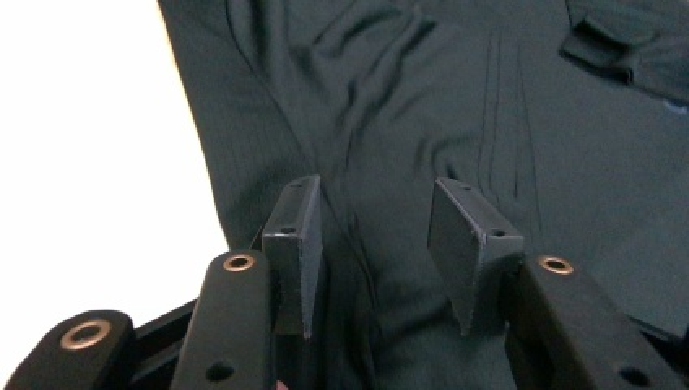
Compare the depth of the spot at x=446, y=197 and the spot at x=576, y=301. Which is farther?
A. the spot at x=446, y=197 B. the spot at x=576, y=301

A. the spot at x=446, y=197

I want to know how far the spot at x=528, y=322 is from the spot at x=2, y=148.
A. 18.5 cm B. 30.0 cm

A. 18.5 cm

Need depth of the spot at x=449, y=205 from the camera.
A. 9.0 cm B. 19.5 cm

A. 9.0 cm

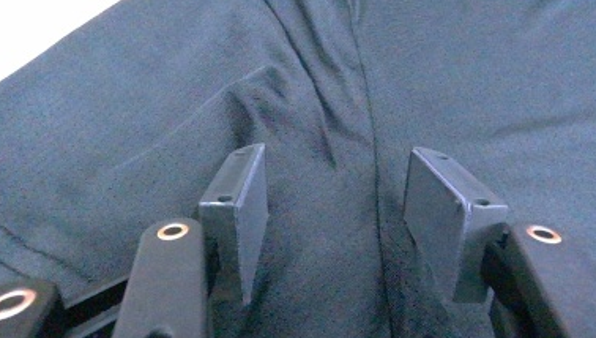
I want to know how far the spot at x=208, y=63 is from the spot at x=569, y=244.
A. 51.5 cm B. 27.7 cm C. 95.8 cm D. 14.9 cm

D. 14.9 cm

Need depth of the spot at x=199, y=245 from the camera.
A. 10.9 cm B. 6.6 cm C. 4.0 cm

B. 6.6 cm

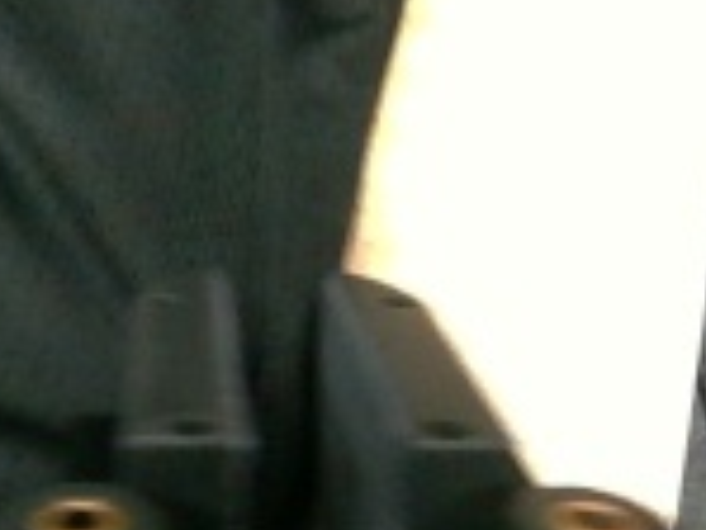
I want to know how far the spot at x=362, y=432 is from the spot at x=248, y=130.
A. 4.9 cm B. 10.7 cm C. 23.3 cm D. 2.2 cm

A. 4.9 cm

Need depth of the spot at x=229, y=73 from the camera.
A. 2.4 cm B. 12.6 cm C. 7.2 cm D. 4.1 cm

B. 12.6 cm

